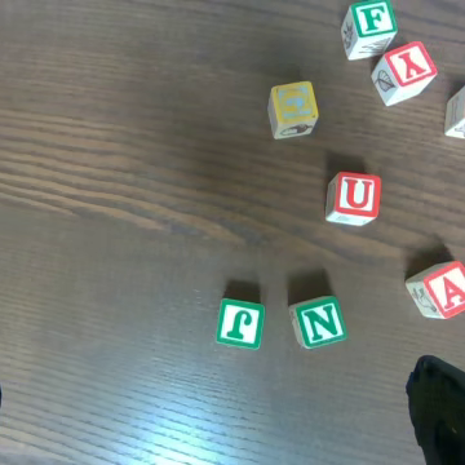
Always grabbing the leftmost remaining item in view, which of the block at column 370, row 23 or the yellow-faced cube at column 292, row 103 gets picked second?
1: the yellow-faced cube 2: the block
2: the block
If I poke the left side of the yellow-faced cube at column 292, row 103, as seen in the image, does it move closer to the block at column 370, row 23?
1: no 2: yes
2: yes
